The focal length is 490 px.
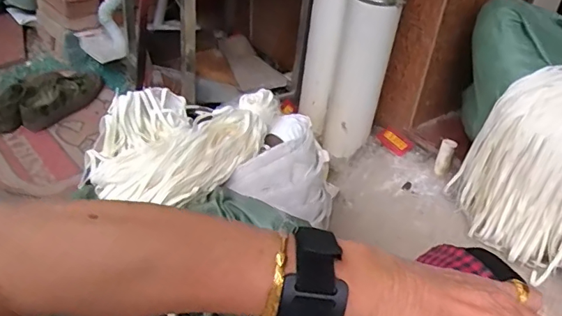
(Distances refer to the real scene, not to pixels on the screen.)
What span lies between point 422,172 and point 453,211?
124 millimetres

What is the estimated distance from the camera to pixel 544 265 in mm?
884

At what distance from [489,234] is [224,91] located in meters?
0.664

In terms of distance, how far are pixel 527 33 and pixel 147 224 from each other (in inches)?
34.43

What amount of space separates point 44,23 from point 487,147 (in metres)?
1.394

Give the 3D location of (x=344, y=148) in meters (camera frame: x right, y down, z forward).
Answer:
(0.150, -0.023, 1.166)

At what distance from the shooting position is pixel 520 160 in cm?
85.0

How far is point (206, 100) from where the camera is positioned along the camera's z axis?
3.898 feet

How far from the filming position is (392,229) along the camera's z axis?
1.039 meters

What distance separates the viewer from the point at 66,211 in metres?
0.262

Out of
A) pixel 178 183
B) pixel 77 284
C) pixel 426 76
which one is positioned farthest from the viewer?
pixel 426 76

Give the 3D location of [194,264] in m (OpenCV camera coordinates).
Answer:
(-0.045, 0.055, 0.256)

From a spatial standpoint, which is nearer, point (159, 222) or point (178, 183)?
point (159, 222)

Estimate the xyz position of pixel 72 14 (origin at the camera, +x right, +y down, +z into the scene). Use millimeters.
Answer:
(-617, -424, 1454)

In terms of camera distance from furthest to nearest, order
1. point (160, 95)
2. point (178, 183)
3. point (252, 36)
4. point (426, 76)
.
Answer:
point (252, 36) → point (426, 76) → point (160, 95) → point (178, 183)

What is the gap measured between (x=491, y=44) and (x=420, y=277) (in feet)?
2.473

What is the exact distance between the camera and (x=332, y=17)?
1.108 meters

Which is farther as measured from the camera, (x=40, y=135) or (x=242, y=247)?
(x=40, y=135)

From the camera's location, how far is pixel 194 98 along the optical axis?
3.824 feet

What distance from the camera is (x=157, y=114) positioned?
32.79 inches

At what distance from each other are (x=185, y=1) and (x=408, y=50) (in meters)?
0.496

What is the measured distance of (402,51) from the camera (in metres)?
1.110

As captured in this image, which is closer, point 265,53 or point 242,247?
point 242,247
